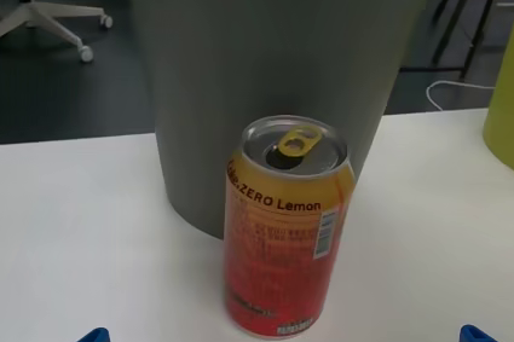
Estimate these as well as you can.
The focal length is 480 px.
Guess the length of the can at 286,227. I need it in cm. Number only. 12.9
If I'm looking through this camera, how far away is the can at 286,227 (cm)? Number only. 22.5
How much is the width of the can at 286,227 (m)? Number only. 0.062
